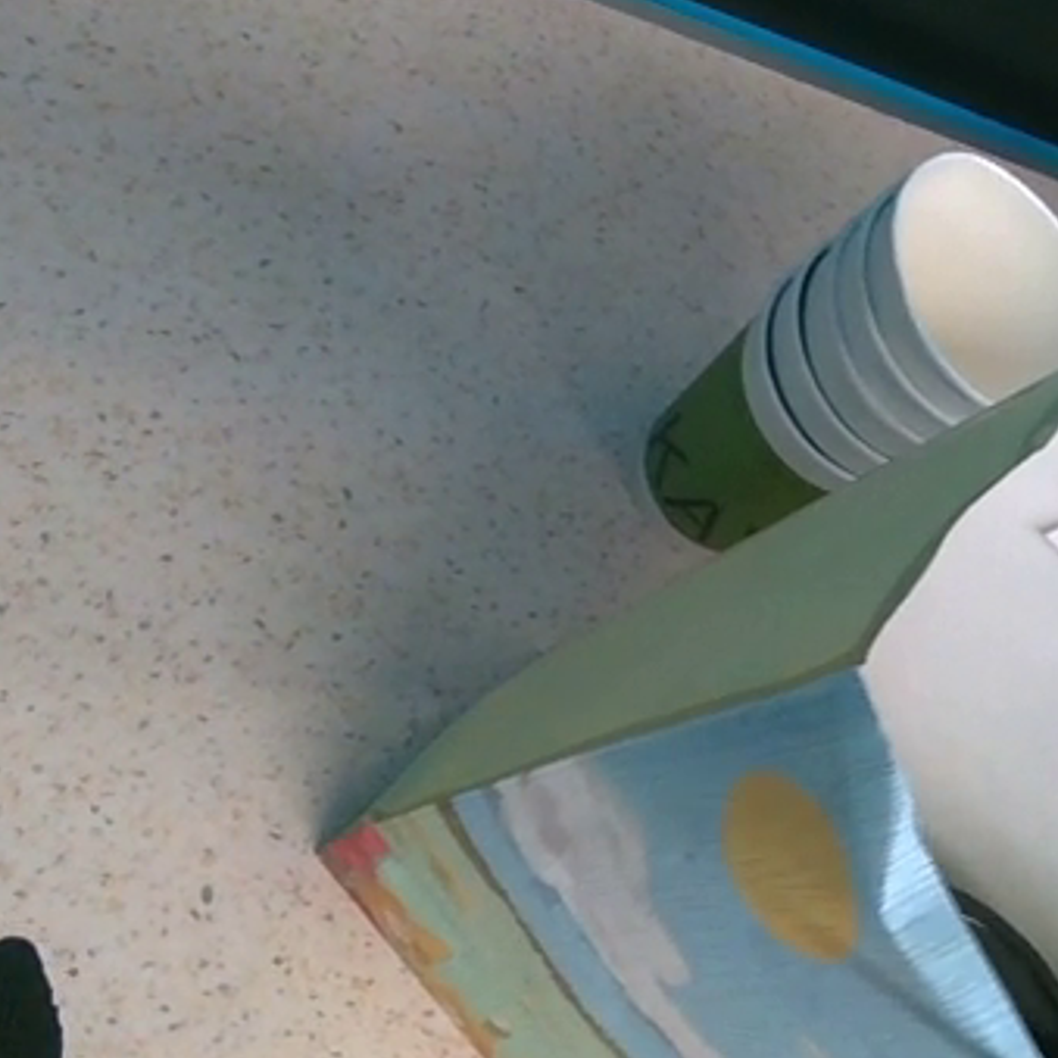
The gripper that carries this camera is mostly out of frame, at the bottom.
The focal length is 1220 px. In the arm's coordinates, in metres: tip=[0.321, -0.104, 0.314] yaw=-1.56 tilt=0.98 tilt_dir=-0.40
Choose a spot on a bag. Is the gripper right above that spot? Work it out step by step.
Bag: pixel (1040, 660)
Where the gripper would land: (90, 1042)
Offset right in the picture ≈ 0.166 m
Offset up in the picture ≈ 0.083 m
Picture right, in the arm's axes = (cos(yaw), sin(yaw)) = (cos(-1.56), sin(-1.56)) = (0.011, -1.000)
Picture up, in the arm's axes = (-sin(yaw), cos(yaw)) = (1.000, 0.011)
Move = offset right × picture right + offset up × picture up = 0.166 × (0.011, -1.000) + 0.083 × (1.000, 0.011) = (0.085, -0.165) m
Goal = tip + move = (0.321, -0.104) + (0.085, -0.165) = (0.406, -0.269) m
Distance to move = √(0.085² + (-0.165)²) = 0.186 m
Lined up (within 0.02 m)? 0.186 ≥ 0.02, so no
